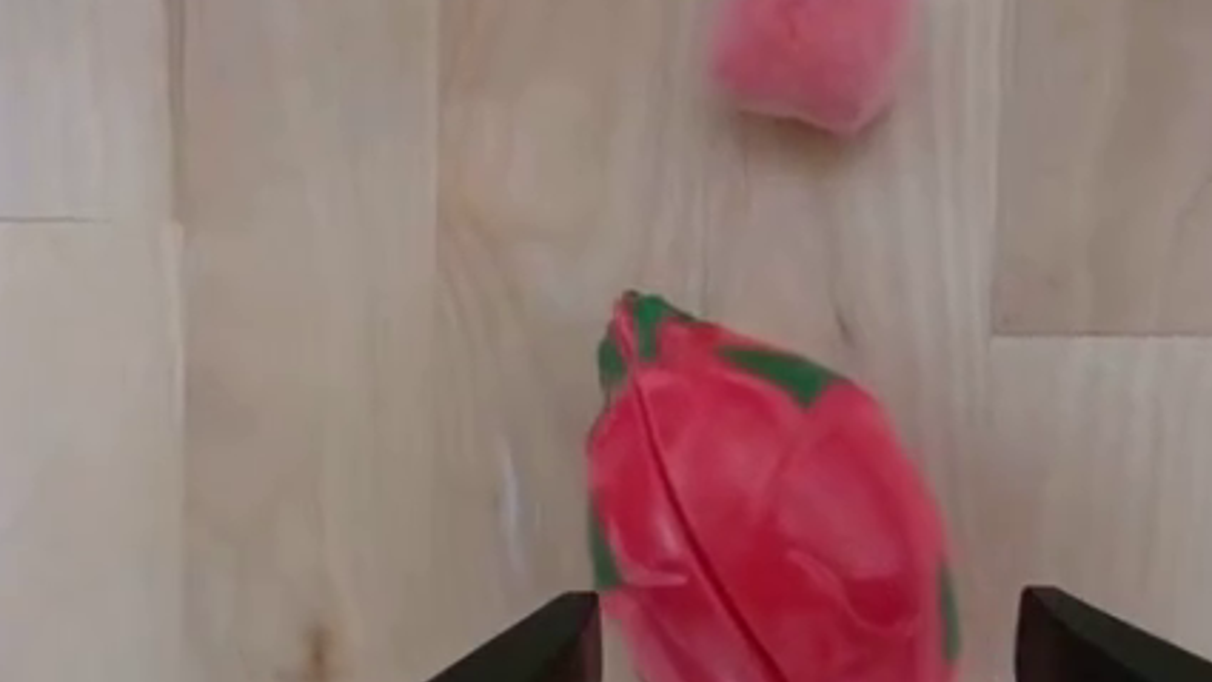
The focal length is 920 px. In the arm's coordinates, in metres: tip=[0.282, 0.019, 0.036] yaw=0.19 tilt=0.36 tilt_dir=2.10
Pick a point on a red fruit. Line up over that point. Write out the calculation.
Red fruit: pixel (771, 580)
Spot straight below the gripper: (807, 624)
Offset right in the picture ≈ -0.004 m
Offset up in the picture ≈ 0.006 m
Picture right, in the arm's axes = (cos(yaw), sin(yaw)) = (cos(0.19), sin(0.19)) = (0.982, 0.189)
Picture up, in the arm's axes = (-sin(yaw), cos(yaw)) = (-0.189, 0.982)
Move = offset right × picture right + offset up × picture up = -0.004 × (0.982, 0.189) + 0.006 × (-0.189, 0.982) = (-0.005, 0.005) m
Target = tip + move = (0.282, 0.019) + (-0.005, 0.005) = (0.277, 0.024) m
Length of the move = √((-0.005)² + 0.005²) = 0.007 m
Lined up before moving (within 0.02 m)? 0.007 < 0.02, so yes
